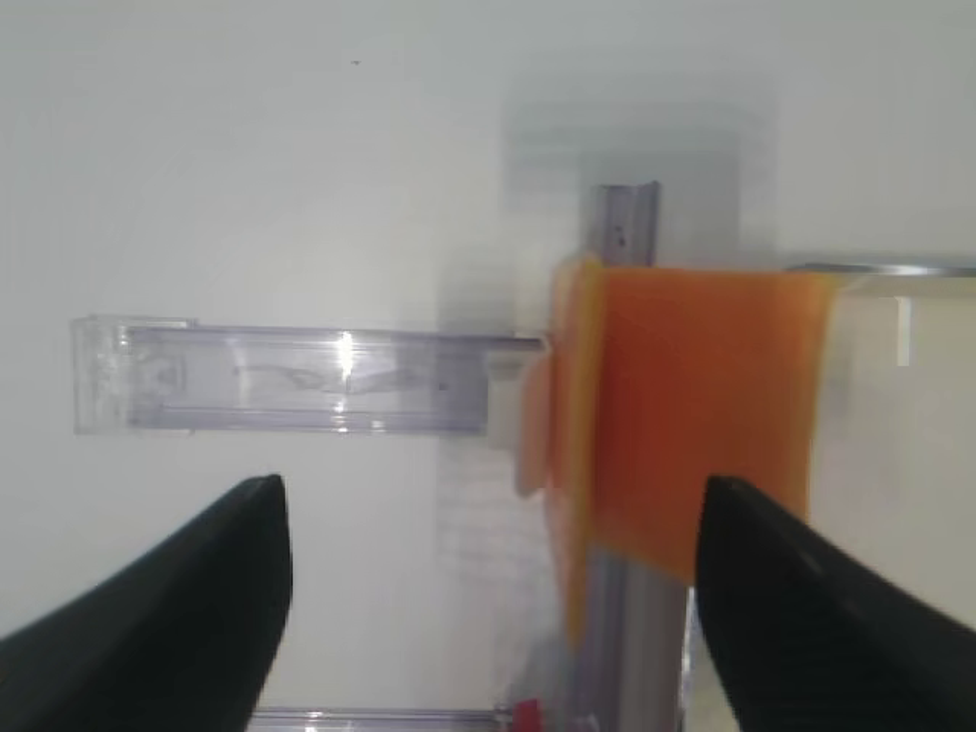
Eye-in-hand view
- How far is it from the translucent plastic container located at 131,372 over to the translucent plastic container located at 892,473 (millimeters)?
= 259
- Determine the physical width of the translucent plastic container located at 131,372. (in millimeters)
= 34
